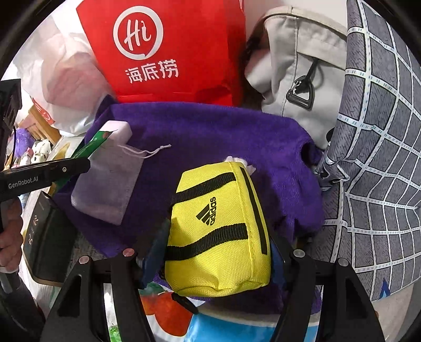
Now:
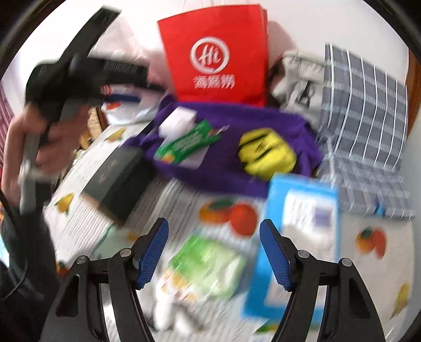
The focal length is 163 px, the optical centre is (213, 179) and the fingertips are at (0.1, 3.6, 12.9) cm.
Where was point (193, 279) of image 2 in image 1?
out of view
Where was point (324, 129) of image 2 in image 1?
[341, 159]
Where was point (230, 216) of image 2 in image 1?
[158, 307]
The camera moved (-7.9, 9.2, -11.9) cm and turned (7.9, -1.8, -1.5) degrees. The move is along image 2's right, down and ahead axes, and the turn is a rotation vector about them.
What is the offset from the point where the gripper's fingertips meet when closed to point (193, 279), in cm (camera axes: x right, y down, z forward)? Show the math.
In image 1: out of view, so can't triangulate
Depth ≈ 14.6 cm
Right of the camera ≈ -2.2 cm
Down from the camera ≈ 10.6 cm
Offset = (right, down, depth) − fingertips = (-2.2, 10.6, 14.6) − (0.1, 3.6, 12.9) = (-2.3, 7.0, 1.7) cm
Between the fingers? no
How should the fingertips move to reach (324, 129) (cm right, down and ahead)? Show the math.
In image 1: (341, 159)
Lens distortion: too large to triangulate
Depth ≈ 23.2 cm
Right of the camera ≈ 19.9 cm
Down from the camera ≈ -9.0 cm
Offset = (right, down, depth) − fingertips = (19.9, -9.0, 23.2) − (0.1, 3.6, 12.9) = (19.8, -12.6, 10.3) cm
Between the fingers? no
